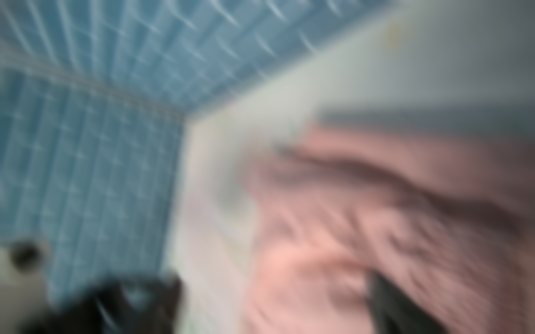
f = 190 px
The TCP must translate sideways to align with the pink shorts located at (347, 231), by 69 mm right.
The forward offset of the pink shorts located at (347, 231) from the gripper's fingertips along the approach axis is 65 mm.
